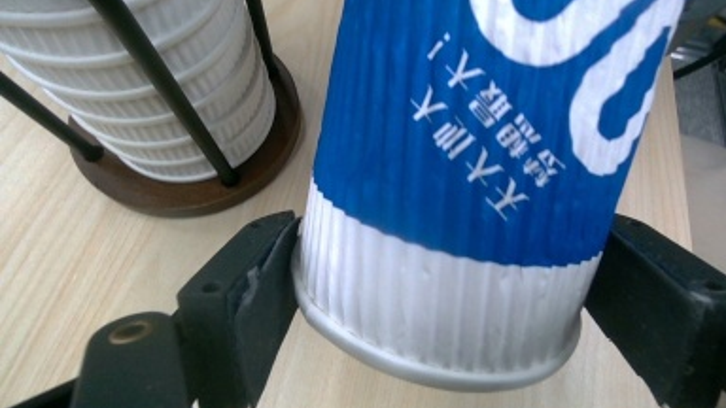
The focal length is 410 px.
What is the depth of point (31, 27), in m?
0.104
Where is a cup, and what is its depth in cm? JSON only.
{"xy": [494, 76], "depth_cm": 5.1}
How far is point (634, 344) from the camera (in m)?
0.071
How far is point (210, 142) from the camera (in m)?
0.156
